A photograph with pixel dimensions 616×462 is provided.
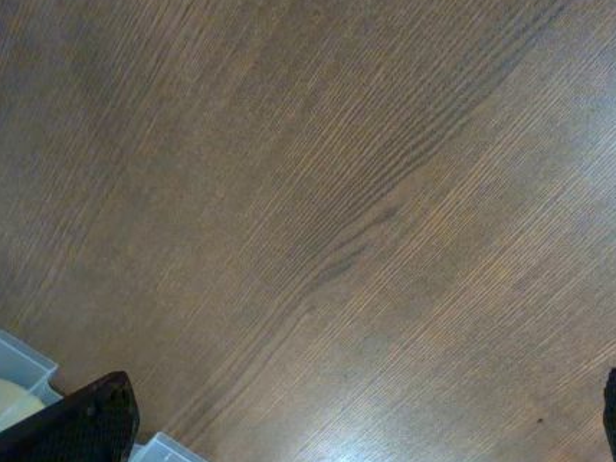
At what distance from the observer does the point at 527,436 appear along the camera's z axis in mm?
345

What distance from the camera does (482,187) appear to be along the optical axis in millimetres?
296

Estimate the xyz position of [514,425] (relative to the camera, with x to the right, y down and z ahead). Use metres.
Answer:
(0.159, 0.150, 0.344)

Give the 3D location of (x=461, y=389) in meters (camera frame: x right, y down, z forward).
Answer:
(0.117, 0.121, 0.345)

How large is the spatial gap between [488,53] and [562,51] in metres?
0.043

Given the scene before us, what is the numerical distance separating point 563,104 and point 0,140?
394 mm

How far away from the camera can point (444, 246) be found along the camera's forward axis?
31.4cm

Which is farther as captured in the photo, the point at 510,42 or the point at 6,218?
the point at 6,218

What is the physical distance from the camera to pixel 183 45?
31.4 cm

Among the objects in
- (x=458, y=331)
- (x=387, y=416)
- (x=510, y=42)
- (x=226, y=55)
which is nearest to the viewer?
(x=510, y=42)

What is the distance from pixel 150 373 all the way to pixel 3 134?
8.44 inches

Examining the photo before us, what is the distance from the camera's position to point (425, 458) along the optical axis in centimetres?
37.2

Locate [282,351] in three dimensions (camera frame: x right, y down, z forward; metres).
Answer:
(-0.018, 0.094, 0.370)

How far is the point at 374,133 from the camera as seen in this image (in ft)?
0.992

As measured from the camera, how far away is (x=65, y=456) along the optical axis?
3.25 inches

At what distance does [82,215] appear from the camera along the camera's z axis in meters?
0.372

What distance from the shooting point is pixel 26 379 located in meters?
0.417

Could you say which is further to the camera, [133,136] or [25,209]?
[25,209]

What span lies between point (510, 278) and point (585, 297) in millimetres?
53

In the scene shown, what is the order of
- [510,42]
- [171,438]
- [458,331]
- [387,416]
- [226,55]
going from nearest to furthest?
1. [510,42]
2. [226,55]
3. [458,331]
4. [387,416]
5. [171,438]

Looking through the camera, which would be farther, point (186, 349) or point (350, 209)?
point (186, 349)

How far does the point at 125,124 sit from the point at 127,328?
0.165m

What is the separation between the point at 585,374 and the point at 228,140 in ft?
1.001
